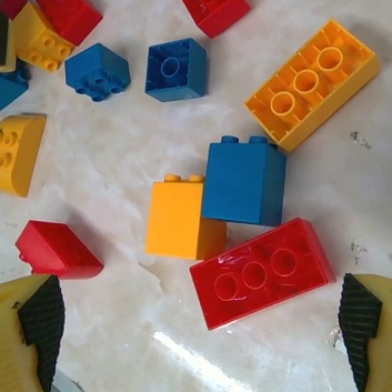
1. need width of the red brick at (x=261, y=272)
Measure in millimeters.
About 30 millimeters
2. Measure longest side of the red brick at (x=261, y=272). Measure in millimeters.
About 65 millimeters
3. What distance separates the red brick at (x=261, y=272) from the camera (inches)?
About 8.1 inches
